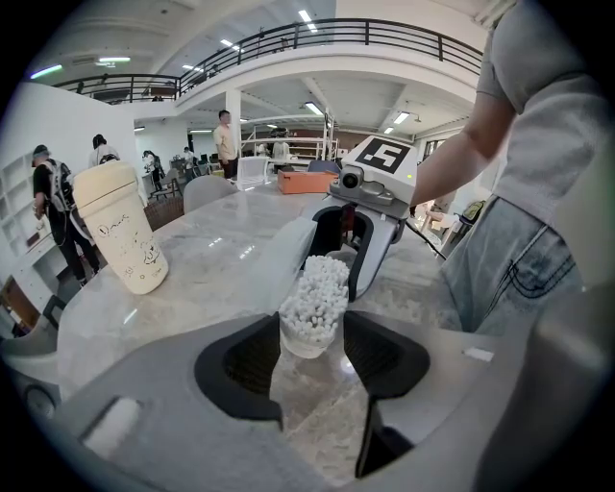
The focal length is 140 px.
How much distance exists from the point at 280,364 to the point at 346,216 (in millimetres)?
176

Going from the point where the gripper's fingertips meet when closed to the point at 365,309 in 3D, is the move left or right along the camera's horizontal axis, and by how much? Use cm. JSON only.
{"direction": "right", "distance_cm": 6.2}

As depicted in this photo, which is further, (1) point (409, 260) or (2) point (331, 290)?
(1) point (409, 260)

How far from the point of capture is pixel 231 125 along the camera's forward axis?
2398mm

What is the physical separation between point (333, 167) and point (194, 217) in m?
1.37

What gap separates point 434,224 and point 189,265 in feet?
3.58

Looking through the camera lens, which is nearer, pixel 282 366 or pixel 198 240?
pixel 282 366

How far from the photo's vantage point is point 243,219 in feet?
1.16

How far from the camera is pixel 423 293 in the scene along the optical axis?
18.6cm

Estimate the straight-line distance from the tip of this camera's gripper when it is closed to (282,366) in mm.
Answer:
73

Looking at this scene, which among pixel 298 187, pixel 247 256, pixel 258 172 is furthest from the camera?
pixel 258 172

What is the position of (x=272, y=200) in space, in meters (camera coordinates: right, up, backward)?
(-0.130, 0.143, -0.486)

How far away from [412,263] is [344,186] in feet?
0.69

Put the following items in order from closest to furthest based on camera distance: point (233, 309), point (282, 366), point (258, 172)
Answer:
point (282, 366), point (233, 309), point (258, 172)

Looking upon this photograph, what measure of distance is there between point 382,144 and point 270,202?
38.9 centimetres

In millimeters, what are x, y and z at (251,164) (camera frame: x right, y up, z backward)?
(-780, 1021, -1730)

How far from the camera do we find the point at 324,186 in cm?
59.1

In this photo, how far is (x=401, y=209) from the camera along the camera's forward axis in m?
0.14

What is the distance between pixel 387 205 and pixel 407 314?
5.66 inches

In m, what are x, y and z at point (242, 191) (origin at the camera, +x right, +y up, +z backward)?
(-0.288, 0.213, -0.573)

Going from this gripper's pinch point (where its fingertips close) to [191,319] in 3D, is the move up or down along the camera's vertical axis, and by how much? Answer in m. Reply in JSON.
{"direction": "down", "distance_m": 0.040}

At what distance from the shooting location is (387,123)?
378.8 centimetres

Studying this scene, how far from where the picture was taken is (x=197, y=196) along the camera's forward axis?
1.977 ft

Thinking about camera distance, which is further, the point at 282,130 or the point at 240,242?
the point at 282,130

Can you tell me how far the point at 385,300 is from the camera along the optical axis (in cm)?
17.8

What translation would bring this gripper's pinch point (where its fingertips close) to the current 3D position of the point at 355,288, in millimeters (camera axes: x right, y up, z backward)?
(28, 15, -1)

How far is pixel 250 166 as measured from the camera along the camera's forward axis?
1.74 meters
